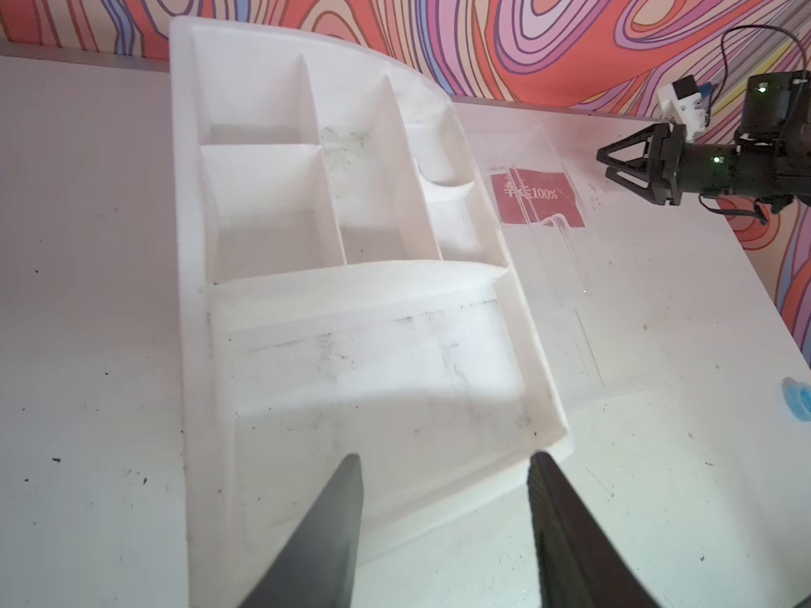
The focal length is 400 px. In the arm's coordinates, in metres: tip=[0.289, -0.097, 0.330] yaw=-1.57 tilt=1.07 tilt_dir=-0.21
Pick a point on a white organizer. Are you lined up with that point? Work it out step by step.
White organizer: at (343, 282)
Spot straight below the gripper: (317, 506)
Offset right in the picture: about -0.024 m, after correcting for the viewing angle (in raw pixels, the point is right of the landing spot)
Offset up in the picture: about 0.079 m
Picture right, in the arm's axes = (cos(yaw), sin(yaw)) = (cos(-1.57), sin(-1.57)) = (0.001, -1.000)
Picture up, in the arm's axes = (-sin(yaw), cos(yaw)) = (1.000, 0.001)
Move = offset right * picture right + offset up * picture up = -0.024 * (0.001, -1.000) + 0.079 * (1.000, 0.001) = (0.079, 0.024) m
Goal = tip + move = (0.289, -0.097) + (0.079, 0.024) = (0.368, -0.073) m
Length of the move = sqrt(0.079^2 + 0.024^2) = 0.083 m
Lined up (within 0.02 m)? 0.083 >= 0.02, so no
